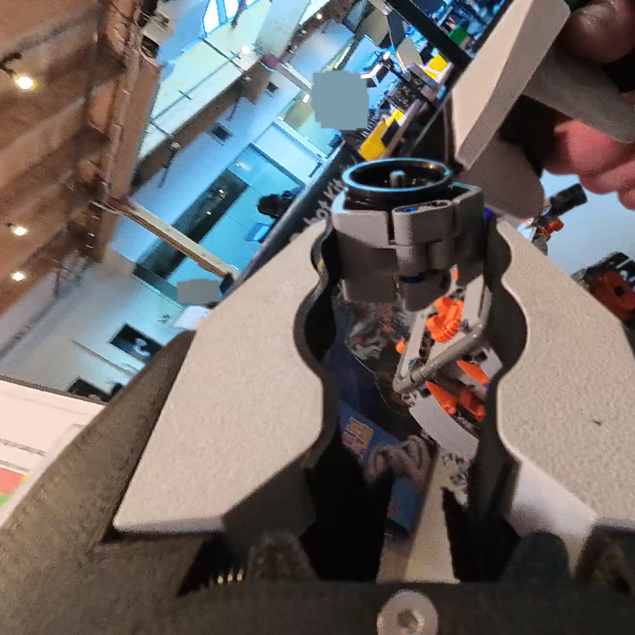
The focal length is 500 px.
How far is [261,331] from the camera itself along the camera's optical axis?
0.315 feet

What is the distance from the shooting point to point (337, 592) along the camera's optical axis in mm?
55

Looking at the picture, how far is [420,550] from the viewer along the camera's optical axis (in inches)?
15.29

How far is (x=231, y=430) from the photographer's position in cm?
7.9

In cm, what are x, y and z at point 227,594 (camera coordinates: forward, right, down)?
(5.7, -0.8, 2.8)

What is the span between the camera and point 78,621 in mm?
62

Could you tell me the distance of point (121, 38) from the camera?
16.868 feet

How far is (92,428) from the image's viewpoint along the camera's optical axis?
3.28 inches

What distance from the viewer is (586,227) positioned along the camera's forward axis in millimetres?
429

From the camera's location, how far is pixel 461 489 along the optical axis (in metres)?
0.35
